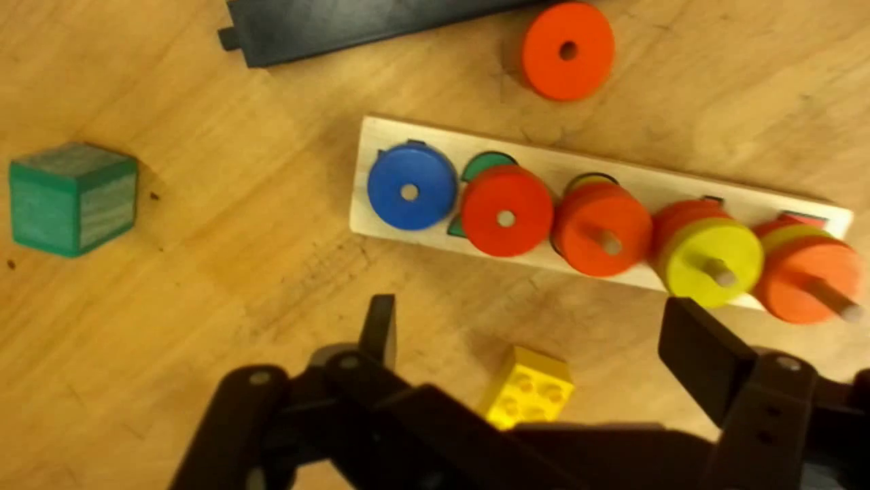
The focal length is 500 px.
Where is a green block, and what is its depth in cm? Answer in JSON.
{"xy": [73, 201], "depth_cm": 19.8}
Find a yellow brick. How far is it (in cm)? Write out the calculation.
Pixel: (533, 395)
Edges: (495, 376), (561, 411)
Span in pixels = √((561 - 495)² + (411 - 376)²) = 75 px
True span ≈ 3.7 cm
Depth = focal length · true span / span in pixels = 500 · 3.7 / 75 = 24.7 cm
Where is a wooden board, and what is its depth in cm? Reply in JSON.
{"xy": [646, 185], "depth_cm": 21.6}
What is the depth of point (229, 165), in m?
0.232
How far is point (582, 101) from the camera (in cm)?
21.5
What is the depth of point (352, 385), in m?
0.107
